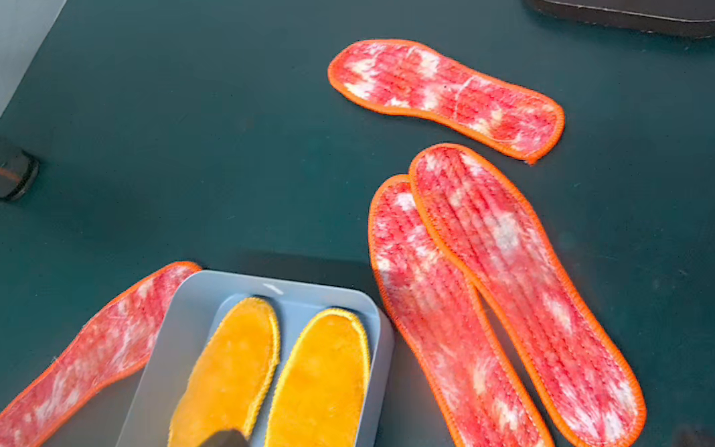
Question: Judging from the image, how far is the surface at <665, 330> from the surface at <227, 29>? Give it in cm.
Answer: around 55.1cm

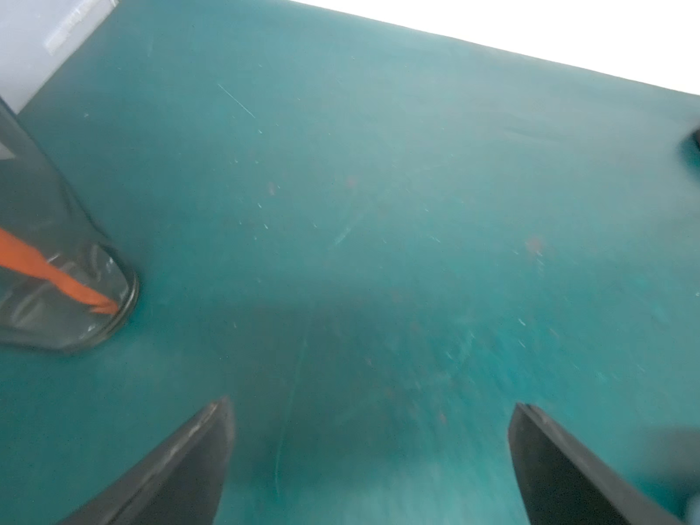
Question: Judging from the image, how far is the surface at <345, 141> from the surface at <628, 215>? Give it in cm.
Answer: around 27.2cm

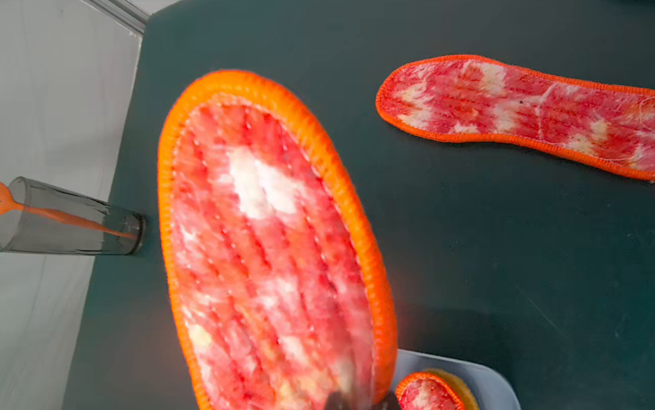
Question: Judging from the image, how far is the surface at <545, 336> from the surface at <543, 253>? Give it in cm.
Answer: around 5.4cm

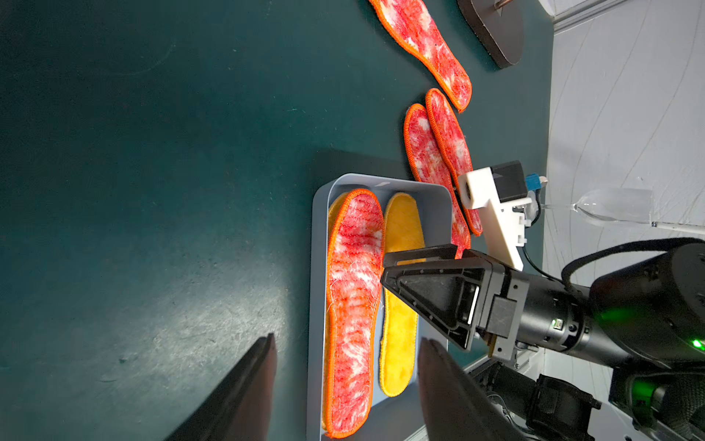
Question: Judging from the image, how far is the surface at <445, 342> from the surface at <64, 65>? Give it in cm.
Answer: around 41.4cm

